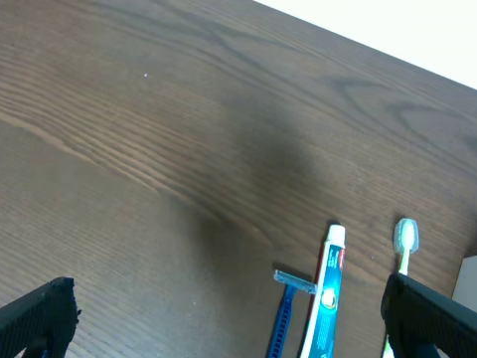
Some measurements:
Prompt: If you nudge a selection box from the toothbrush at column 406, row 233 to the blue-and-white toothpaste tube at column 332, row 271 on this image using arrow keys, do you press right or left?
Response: Left.

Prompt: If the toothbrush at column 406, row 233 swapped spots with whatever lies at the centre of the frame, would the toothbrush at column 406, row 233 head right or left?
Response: Left.

